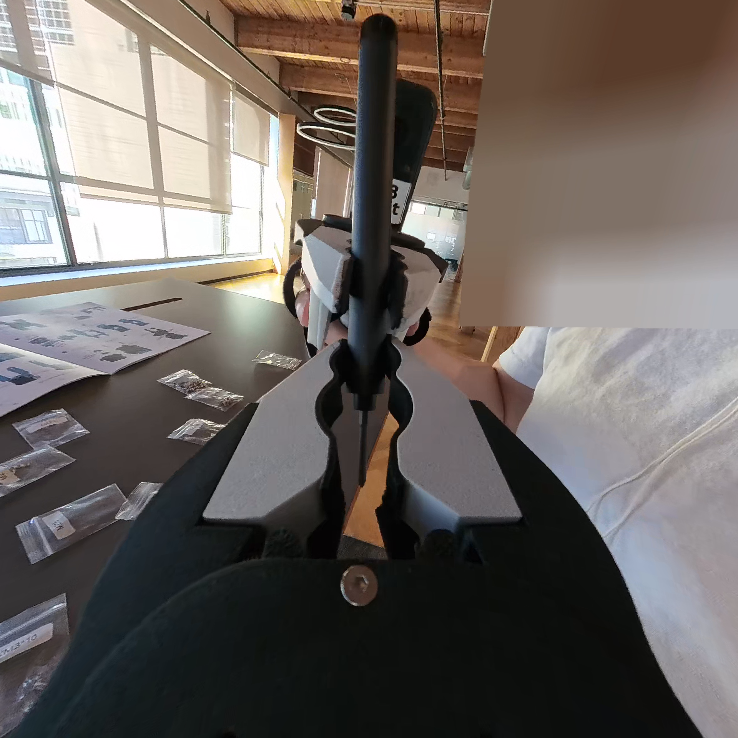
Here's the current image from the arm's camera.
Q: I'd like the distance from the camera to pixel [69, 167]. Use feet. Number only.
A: 10.1
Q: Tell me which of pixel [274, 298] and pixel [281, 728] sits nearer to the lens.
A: pixel [281, 728]
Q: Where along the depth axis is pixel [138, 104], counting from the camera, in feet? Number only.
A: 11.5
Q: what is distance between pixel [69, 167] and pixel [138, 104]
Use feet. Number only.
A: 3.7
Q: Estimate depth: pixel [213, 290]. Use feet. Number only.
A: 2.9
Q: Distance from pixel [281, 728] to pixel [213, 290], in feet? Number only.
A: 3.3
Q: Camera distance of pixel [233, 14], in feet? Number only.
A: 13.3
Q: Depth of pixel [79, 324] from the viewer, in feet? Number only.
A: 1.8
